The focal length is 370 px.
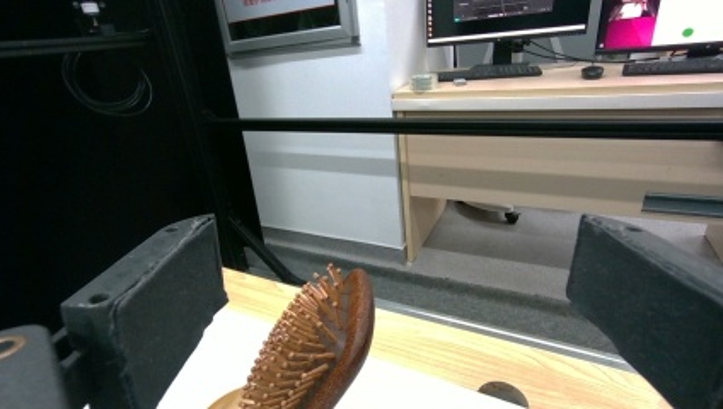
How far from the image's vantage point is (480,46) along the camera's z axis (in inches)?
77.91

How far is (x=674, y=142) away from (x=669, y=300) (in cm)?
131.2

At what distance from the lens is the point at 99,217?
1305mm

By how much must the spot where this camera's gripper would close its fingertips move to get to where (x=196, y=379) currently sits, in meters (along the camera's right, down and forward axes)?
(-0.192, 0.190, 0.300)

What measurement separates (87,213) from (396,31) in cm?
125.3

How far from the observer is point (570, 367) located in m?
0.398

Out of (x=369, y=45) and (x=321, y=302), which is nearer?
(x=321, y=302)

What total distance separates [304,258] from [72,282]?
906 millimetres

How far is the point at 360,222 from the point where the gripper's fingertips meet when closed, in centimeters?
154.9

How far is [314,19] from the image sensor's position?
132.8 centimetres

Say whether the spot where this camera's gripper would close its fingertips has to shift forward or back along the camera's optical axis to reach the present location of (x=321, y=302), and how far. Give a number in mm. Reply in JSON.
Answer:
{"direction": "forward", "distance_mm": 90}

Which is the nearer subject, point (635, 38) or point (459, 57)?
point (635, 38)

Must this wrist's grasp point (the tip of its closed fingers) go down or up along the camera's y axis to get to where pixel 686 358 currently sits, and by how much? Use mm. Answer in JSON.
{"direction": "down", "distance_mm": 21}

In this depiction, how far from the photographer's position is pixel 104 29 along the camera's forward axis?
1199mm

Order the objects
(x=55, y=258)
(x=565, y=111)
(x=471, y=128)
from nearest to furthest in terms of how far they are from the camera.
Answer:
(x=471, y=128), (x=565, y=111), (x=55, y=258)

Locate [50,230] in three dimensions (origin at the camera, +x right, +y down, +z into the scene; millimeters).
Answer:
(-1002, 87, 1187)

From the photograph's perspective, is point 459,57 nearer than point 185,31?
No

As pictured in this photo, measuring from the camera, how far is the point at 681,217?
1.124 meters

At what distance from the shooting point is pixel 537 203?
51.78 inches

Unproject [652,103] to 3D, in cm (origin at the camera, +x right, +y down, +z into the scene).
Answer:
(78.5, -27.1, 98.8)

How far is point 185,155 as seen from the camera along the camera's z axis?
1528 millimetres

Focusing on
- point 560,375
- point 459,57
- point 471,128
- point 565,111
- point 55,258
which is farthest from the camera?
point 459,57

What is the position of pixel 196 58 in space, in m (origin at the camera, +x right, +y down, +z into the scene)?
(-0.606, -0.539, 1.366)

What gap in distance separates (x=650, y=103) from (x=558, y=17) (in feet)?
1.801

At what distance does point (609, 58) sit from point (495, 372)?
1.403 m

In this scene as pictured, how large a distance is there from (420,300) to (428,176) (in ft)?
1.596

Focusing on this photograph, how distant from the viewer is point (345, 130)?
1141 millimetres
